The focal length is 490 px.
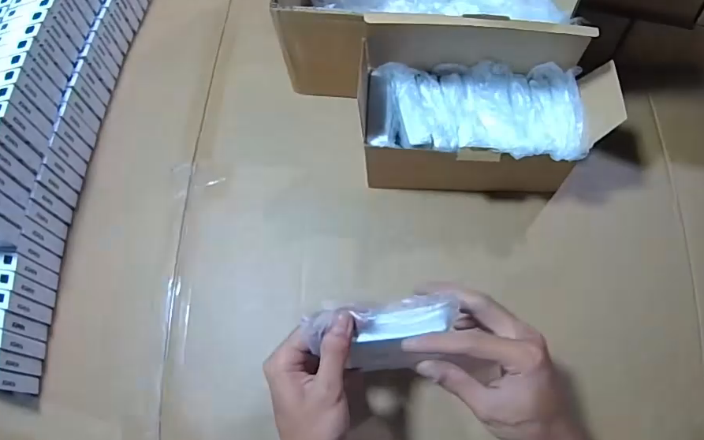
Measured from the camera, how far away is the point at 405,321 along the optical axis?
13.70 inches

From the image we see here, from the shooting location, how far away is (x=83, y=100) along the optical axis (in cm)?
55.0

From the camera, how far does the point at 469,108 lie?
0.456 metres

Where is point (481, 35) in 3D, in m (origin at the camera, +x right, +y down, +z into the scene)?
(0.121, -0.172, 0.420)

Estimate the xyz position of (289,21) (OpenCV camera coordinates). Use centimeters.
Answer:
(-6.5, -20.0, 46.1)

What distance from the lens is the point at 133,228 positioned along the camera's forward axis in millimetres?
552

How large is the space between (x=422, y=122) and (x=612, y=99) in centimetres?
18.7

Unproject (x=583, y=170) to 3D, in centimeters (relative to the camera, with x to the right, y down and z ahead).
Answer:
(27.2, -5.6, 52.5)

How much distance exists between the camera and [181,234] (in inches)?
21.45

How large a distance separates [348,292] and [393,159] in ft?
0.479

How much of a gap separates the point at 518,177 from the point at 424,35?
0.193 meters

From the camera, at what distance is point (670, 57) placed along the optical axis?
21.54 inches

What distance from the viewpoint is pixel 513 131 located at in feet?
1.444

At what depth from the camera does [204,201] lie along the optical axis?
55.8cm

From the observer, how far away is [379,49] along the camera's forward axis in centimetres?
46.1
